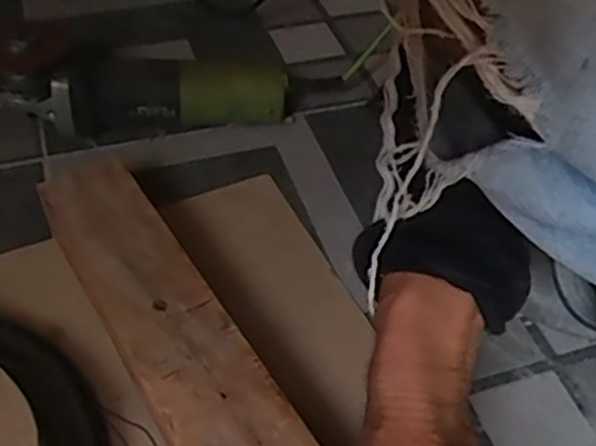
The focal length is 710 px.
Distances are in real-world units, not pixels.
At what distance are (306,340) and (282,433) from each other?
4.59 inches

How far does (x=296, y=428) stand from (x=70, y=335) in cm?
21.0

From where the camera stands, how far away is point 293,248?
592 millimetres

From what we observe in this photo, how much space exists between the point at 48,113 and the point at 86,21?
22.5 cm

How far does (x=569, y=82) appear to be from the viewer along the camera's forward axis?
0.181 metres

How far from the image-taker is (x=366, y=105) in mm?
740

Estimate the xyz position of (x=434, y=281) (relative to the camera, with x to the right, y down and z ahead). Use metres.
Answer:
(0.061, 0.026, 0.319)

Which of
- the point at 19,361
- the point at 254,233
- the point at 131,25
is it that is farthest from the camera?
the point at 131,25

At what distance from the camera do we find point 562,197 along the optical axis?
22.6cm

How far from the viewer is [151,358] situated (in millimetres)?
462

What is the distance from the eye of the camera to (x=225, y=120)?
2.273 feet

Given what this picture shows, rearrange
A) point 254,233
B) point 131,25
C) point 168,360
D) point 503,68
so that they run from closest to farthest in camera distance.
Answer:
point 503,68
point 168,360
point 254,233
point 131,25

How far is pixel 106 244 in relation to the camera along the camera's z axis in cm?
52.6

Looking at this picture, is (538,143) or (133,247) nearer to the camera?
(538,143)

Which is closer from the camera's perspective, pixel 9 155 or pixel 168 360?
pixel 168 360

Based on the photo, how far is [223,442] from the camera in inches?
16.73

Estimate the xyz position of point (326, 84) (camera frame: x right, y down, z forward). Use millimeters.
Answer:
(29, -140, 719)

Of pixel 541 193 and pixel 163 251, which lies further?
pixel 163 251

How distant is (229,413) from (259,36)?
526mm

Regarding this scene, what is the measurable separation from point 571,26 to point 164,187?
0.513 metres

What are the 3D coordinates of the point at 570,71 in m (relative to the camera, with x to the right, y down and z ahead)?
(0.069, -0.038, 0.179)

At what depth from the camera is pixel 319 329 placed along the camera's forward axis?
1.784 feet

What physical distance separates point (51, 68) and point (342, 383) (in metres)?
0.392
